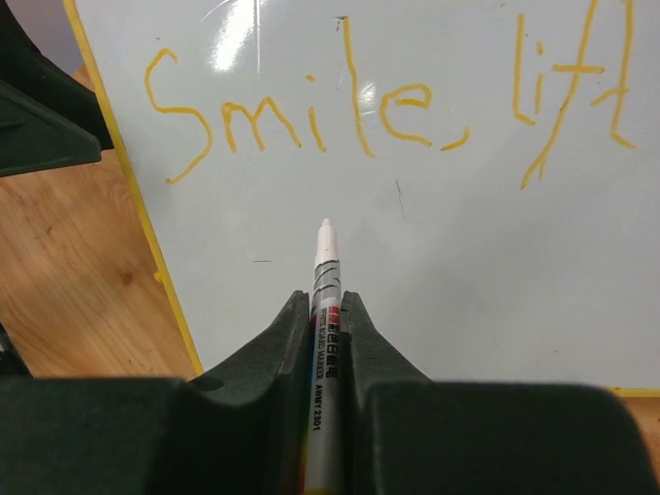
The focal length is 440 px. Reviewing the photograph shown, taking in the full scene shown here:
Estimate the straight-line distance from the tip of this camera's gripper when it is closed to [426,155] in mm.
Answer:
107

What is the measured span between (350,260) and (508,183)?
0.09 meters

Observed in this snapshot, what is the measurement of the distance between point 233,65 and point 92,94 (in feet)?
0.36

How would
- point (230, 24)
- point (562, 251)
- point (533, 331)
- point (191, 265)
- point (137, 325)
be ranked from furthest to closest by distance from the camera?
1. point (137, 325)
2. point (191, 265)
3. point (533, 331)
4. point (562, 251)
5. point (230, 24)

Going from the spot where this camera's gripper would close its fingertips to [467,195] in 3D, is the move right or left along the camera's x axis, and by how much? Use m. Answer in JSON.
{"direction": "right", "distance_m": 0.071}

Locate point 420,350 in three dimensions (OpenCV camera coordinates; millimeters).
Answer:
(56, 64, 273)

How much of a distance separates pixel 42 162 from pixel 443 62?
0.664ft

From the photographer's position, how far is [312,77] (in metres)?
0.21

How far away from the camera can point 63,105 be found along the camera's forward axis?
26.6 centimetres

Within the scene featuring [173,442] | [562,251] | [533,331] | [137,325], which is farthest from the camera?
[137,325]

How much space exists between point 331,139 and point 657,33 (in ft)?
0.49

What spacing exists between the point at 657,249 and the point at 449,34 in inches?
6.02

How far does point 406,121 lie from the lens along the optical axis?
214 millimetres

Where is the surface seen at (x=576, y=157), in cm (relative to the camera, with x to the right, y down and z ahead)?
(12.0, -4.4, 20.9)

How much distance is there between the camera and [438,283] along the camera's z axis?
250 mm

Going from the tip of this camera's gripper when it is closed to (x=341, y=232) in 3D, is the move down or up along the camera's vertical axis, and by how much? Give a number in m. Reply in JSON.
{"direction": "up", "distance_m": 0.027}

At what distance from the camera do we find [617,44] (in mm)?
187

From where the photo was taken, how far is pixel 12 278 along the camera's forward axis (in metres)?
0.46

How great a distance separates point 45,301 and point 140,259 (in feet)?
0.34

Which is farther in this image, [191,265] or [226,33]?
[191,265]

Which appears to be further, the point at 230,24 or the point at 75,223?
the point at 75,223

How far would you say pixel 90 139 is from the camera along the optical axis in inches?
8.88

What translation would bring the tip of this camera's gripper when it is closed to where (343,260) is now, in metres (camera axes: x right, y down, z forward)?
(0.008, -0.011, 0.103)

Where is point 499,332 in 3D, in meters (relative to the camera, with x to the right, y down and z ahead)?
(0.100, 0.050, 0.258)

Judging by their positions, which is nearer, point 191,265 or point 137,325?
point 191,265

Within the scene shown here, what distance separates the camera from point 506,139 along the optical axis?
21.1cm

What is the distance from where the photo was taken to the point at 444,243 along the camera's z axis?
0.24m
